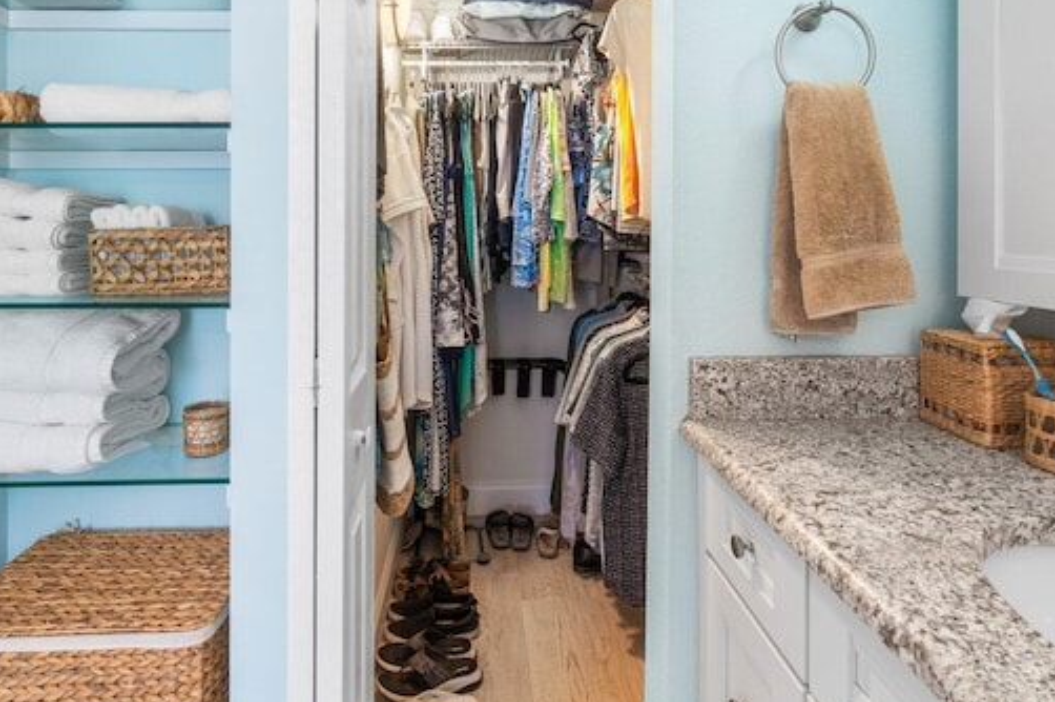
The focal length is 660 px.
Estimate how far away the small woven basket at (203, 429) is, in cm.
106.8
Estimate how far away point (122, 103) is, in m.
1.022
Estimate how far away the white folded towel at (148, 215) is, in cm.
104.6
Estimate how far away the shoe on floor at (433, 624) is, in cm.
206.8
